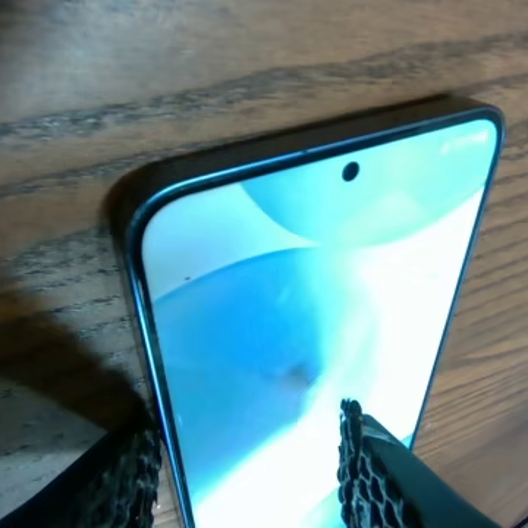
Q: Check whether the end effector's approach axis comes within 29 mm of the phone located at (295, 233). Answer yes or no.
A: no
